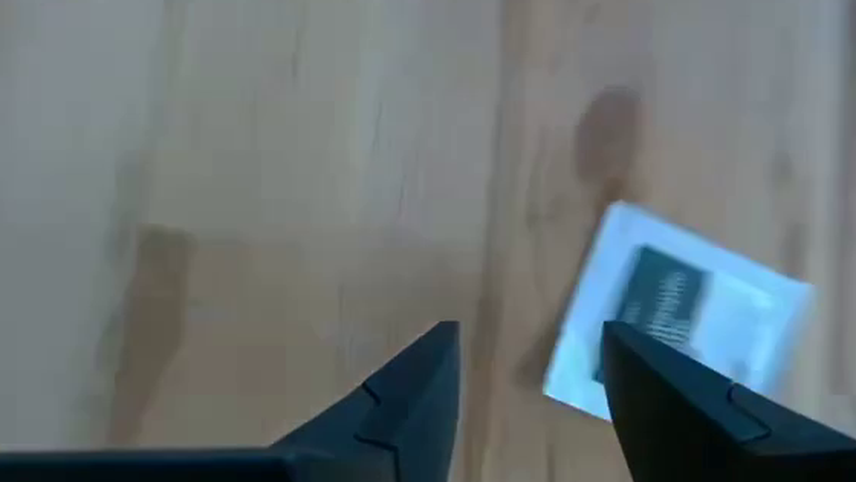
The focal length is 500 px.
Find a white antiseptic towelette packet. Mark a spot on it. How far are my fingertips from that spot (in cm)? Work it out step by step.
Where the fingertips would meet: at (537, 340), depth ≈ 10.9 cm
White antiseptic towelette packet: at (667, 283), depth ≈ 13.0 cm
Forward = object depth - fingertip depth = 13.0 - 10.9 = 2.1 cm
Right of the fingertips ≈ 3.6 cm
Down from the fingertips ≈ -1.1 cm
Straight-line distance = √(forward² + right² + down²) = √(2.1² + 3.6² + (-1.1)²) = 4.3 cm
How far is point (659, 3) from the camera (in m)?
0.138
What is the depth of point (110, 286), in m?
0.116
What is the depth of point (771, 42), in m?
0.141
